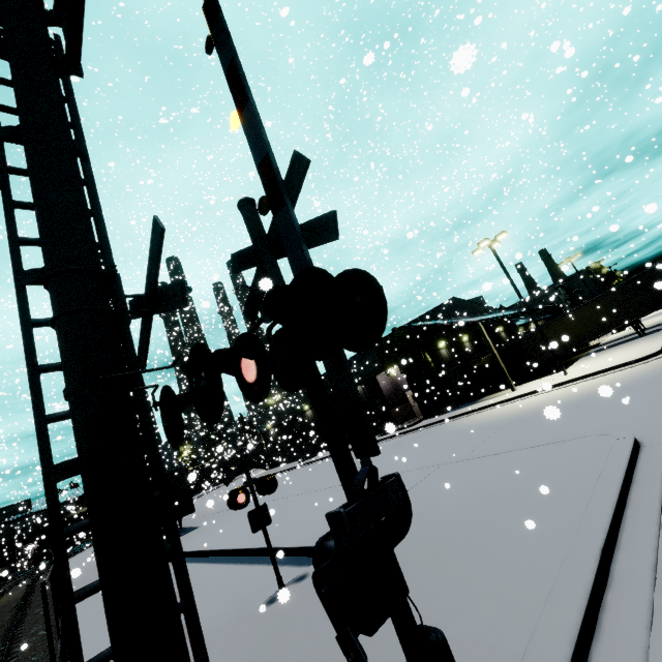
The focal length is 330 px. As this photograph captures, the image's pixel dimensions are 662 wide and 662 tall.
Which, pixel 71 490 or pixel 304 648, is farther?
pixel 71 490

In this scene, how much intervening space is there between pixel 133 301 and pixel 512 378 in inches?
1310

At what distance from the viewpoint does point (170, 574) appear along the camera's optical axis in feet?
8.29

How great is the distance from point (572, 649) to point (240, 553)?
34.5 feet

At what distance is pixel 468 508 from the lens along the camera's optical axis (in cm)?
674

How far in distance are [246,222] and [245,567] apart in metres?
11.1

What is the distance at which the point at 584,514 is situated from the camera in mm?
4793

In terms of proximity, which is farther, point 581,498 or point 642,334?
point 642,334

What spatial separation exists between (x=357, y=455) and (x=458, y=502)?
585cm

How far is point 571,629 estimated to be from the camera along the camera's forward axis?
307 cm

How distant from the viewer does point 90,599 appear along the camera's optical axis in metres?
13.2

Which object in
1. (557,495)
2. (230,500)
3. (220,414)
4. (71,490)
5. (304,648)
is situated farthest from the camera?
(71,490)

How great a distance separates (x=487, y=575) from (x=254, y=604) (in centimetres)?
553

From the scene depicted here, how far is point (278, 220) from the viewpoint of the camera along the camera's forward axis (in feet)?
10.6

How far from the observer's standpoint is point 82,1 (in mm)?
3654

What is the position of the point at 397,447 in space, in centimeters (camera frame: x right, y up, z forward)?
(421, -734, 2088)

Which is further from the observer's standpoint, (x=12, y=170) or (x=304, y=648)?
(x=304, y=648)

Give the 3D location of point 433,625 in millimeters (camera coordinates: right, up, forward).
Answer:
(1199, -3429, 3857)

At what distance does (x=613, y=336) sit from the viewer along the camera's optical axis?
112 ft

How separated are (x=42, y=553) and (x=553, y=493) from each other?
59.7 metres

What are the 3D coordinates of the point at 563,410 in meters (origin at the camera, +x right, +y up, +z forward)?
(9.11, -3.11, 12.99)

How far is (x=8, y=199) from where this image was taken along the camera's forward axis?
3443mm

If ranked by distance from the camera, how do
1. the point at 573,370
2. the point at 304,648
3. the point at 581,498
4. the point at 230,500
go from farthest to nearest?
the point at 573,370 > the point at 230,500 > the point at 581,498 > the point at 304,648
